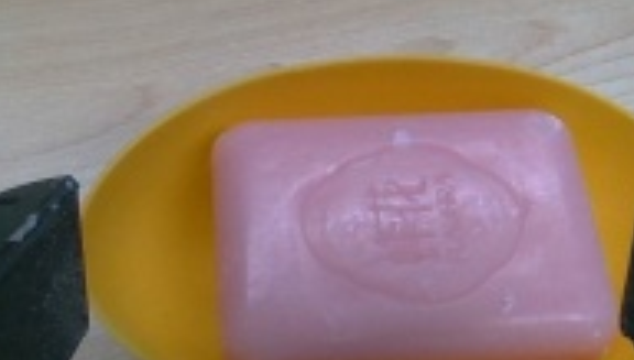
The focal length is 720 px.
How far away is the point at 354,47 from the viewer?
221mm

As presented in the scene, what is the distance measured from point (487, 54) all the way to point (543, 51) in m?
0.019

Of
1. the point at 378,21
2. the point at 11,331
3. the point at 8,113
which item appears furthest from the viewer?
the point at 378,21

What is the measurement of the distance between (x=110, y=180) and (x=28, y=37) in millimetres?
89

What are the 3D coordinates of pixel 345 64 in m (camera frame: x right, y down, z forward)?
(0.006, -0.025, 0.154)

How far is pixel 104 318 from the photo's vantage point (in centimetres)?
12.8

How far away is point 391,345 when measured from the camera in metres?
0.132

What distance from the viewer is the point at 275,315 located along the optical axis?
0.130 metres

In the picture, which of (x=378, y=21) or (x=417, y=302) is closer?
(x=417, y=302)

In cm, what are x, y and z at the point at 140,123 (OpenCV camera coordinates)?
(-5.0, -1.6, 20.2)

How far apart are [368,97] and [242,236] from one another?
43 millimetres

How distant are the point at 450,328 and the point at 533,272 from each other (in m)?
0.020

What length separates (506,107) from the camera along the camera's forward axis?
0.159 m

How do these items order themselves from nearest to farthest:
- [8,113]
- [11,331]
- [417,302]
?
1. [11,331]
2. [417,302]
3. [8,113]

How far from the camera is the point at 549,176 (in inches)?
5.74

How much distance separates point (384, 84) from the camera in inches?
6.16

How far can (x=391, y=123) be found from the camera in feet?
0.486

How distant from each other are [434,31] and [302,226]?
113 millimetres

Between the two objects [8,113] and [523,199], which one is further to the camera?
[8,113]

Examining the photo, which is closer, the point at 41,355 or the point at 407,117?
the point at 41,355

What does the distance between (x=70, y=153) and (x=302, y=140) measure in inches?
3.24

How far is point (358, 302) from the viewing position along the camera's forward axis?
13.3 centimetres

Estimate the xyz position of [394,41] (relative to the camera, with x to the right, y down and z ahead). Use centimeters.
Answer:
(2.4, -4.3, 22.4)
